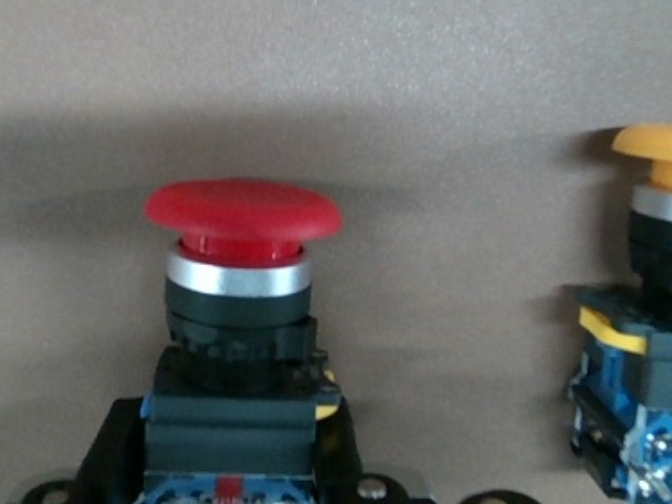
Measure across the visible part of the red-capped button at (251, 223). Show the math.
Physical size ~ 3.5 cm
Edge pixels: (155, 223), (339, 223)
Size in pixels = 339 - 155 = 184 px
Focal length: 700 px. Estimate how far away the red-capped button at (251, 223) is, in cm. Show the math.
Distance from the camera = focal length * physical size / size in pixels = 700 * 3.5 / 184 = 13.3 cm
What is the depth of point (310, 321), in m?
0.14
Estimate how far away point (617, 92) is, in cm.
15.3
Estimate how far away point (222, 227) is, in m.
0.13
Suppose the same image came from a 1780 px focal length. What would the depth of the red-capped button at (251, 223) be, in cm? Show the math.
Distance from the camera = focal length * physical size / size in pixels = 1780 * 3.5 / 184 = 33.9 cm
